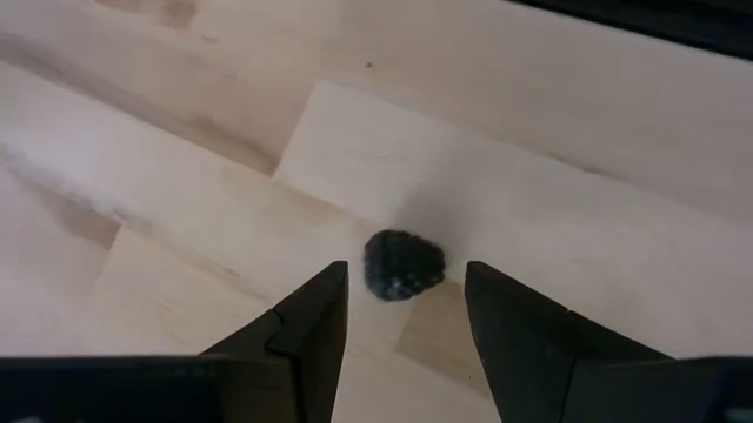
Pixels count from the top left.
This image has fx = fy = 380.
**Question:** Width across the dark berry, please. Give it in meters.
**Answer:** approx. 0.026 m

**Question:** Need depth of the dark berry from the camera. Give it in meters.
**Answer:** approx. 0.116 m

